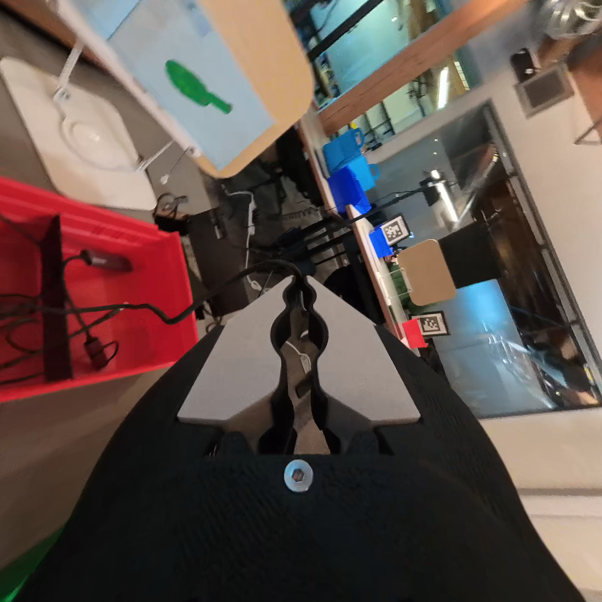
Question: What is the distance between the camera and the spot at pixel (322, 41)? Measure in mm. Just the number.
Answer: 1522

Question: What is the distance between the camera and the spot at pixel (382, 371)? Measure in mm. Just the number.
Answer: 77

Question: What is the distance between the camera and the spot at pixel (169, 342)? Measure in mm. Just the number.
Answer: 405

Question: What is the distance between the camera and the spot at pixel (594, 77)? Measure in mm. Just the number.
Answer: 2521

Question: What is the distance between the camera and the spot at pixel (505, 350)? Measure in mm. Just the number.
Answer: 3149

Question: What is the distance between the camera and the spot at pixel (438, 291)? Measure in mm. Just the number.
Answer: 1406

